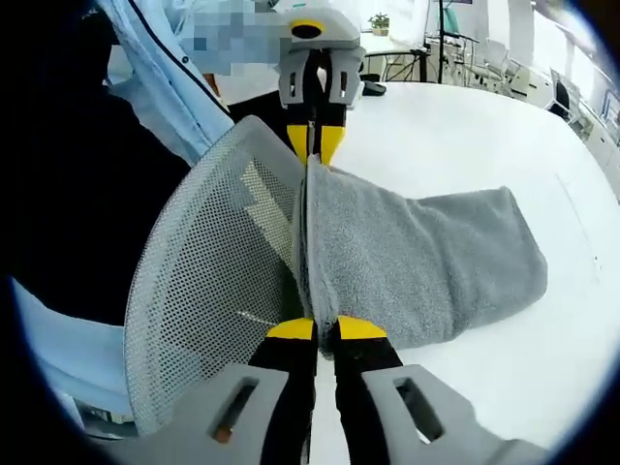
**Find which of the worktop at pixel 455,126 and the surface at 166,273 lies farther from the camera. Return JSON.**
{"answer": "worktop at pixel 455,126"}

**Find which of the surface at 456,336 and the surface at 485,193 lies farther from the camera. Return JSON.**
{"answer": "surface at 485,193"}

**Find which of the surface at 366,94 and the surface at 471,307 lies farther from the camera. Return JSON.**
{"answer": "surface at 366,94"}

